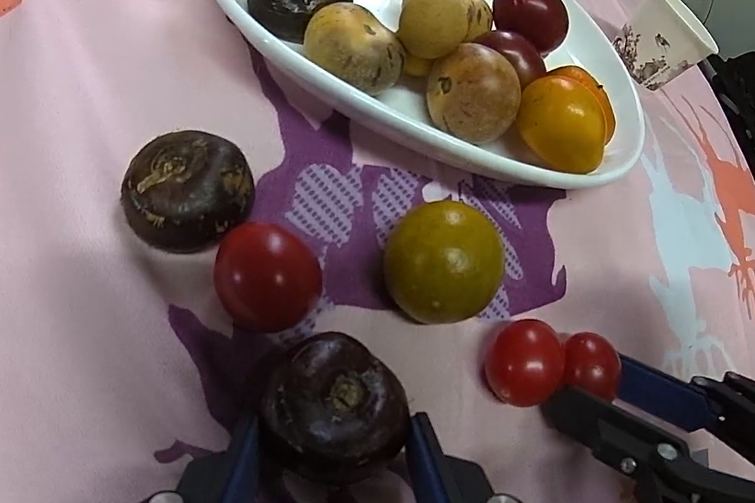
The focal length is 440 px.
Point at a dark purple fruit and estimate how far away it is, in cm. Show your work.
Pixel: (334, 410)
Opposite edges: (278, 363), (383, 462)
Apparent size = sqrt((383 - 278)^2 + (462 - 363)^2) = 144 px
Actual size ≈ 3.9 cm
Depth = focal length * actual size / apparent size = 440 * 3.9 / 144 = 11.9 cm
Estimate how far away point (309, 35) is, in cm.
14.1
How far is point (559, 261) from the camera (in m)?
0.177
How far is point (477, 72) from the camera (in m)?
0.139
